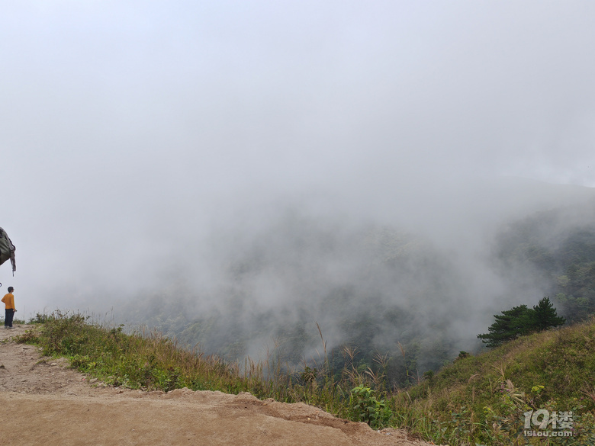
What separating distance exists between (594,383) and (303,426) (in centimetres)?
1385

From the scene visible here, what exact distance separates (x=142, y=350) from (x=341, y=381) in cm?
496

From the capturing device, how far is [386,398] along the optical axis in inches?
173

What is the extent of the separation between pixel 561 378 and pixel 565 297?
7630 centimetres

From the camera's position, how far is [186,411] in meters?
3.34

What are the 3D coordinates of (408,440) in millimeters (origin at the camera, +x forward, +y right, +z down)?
(3047, 1081, 2117)

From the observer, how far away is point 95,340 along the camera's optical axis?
8406 millimetres

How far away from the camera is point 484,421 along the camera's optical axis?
12.2 ft

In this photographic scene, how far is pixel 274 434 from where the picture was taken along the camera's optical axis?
2.80 meters

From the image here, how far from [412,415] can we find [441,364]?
7389 cm

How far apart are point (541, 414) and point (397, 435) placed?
156 centimetres

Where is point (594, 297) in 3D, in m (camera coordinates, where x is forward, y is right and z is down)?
(64.44, 61.19, 15.39)

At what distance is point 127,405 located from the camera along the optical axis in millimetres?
3564

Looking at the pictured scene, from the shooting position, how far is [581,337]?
14.2 meters

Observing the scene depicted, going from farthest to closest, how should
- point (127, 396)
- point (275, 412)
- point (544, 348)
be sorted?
point (544, 348), point (127, 396), point (275, 412)

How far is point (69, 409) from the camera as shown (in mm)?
3414

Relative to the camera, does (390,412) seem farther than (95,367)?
No

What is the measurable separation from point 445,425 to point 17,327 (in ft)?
52.4

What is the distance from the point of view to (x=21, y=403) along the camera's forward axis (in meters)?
3.60

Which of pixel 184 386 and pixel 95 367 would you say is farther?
pixel 95 367

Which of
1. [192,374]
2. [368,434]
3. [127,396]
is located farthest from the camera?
[192,374]

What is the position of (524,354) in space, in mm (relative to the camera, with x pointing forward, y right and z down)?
(16750, 12148, 7023)

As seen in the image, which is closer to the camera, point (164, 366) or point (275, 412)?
point (275, 412)
